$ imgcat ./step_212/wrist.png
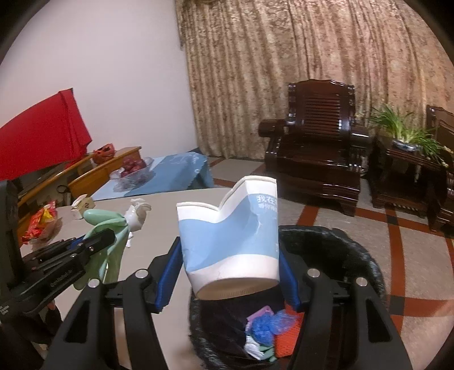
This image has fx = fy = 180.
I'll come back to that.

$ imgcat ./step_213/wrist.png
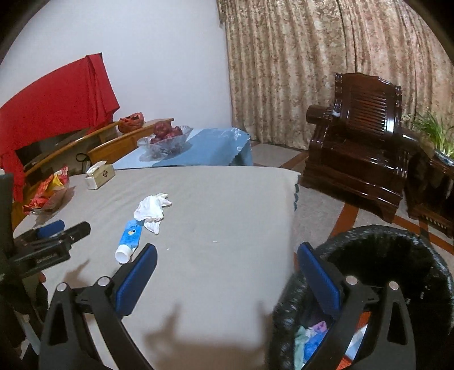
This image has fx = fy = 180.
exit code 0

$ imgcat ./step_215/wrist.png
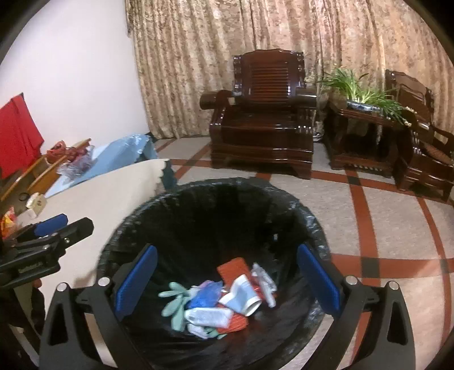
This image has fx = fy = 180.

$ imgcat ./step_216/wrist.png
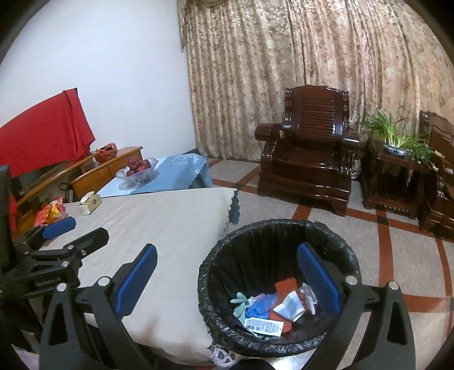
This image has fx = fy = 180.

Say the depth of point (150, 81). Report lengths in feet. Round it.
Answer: about 6 feet
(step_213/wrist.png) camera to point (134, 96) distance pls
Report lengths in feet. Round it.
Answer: about 5 feet
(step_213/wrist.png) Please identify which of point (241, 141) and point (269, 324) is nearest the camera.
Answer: point (269, 324)
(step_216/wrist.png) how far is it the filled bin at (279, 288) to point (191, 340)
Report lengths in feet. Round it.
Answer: about 1 foot
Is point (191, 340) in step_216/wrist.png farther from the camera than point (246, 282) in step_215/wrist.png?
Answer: no
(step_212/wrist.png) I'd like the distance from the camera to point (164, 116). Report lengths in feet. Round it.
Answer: about 7 feet
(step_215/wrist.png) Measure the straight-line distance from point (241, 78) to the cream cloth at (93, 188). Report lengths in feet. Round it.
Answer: about 5 feet
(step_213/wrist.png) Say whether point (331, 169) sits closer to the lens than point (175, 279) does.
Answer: no
